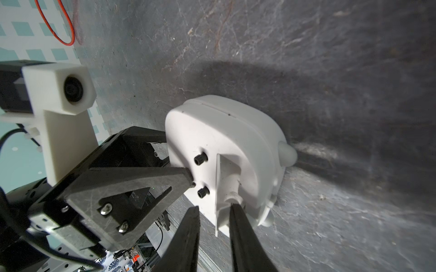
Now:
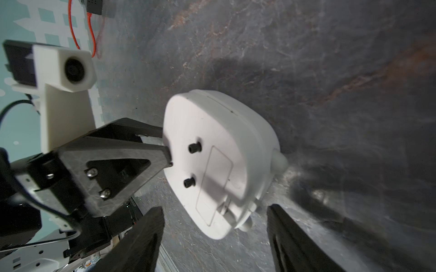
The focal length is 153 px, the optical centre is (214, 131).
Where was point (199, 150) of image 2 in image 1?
moved
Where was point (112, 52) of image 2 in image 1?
[94, 33]
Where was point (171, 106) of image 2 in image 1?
moved
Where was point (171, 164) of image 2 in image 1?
moved
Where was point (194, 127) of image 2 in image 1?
moved
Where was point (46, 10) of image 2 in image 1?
out of view
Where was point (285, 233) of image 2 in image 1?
on the gripper
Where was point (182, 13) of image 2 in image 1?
out of view
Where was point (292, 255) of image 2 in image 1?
on the gripper
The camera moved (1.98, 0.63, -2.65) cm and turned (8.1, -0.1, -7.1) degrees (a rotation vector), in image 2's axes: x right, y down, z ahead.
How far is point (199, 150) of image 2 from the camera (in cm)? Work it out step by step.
In image 1: it moved, so can't triangulate
Depth by eye ≈ 10.5 cm
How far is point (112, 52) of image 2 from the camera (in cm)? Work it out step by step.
In image 1: (94, 33)
Lens distortion: small, but non-square pixels can throw off triangulation
Depth by eye ≈ 33.0 cm
